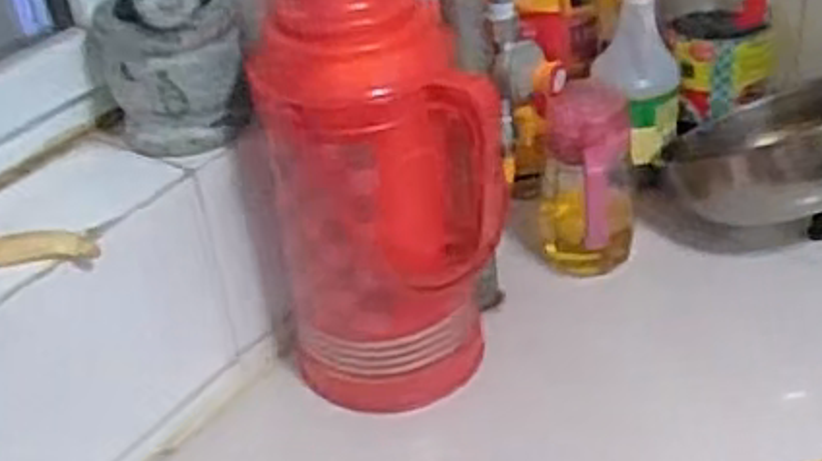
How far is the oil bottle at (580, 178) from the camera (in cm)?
102.2
